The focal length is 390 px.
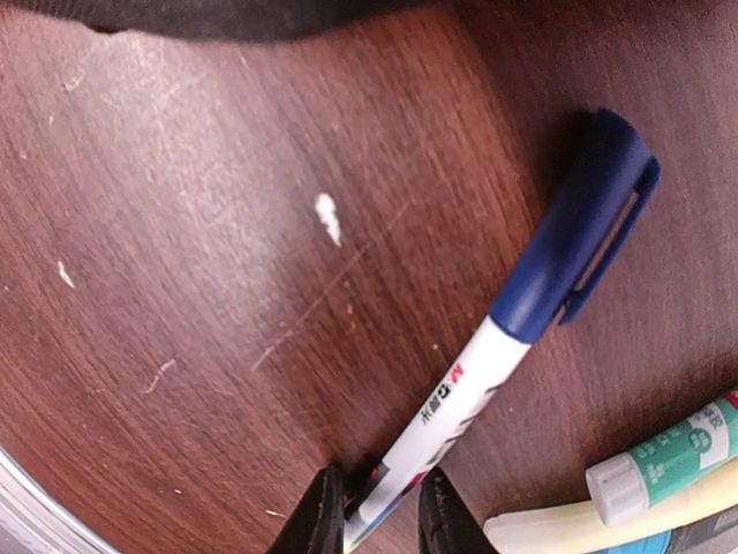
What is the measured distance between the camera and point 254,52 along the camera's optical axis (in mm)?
54

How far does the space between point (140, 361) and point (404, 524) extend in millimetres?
90

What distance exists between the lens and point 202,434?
8.9 cm

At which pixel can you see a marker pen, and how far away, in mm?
(507,346), 64 mm

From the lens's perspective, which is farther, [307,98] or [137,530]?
[137,530]

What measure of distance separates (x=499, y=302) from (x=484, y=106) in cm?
3.3

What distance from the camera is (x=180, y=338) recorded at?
0.077 metres

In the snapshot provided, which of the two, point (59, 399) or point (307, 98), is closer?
point (307, 98)

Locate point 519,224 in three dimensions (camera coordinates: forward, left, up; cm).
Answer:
(6.6, -2.6, 0.9)

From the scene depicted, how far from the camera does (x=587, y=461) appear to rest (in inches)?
3.71

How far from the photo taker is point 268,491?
0.322ft

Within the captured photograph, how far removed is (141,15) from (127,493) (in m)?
0.144

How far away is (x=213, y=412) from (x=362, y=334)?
44 mm

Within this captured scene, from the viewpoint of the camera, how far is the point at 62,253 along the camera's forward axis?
0.224ft

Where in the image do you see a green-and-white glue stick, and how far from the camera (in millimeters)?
(669, 456), 78 millimeters

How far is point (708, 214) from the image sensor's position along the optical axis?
0.210 feet

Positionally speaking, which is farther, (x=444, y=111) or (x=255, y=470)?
(x=255, y=470)

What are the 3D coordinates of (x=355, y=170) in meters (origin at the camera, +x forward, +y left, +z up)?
(0.063, 0.003, 0.017)

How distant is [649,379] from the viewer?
8.2cm
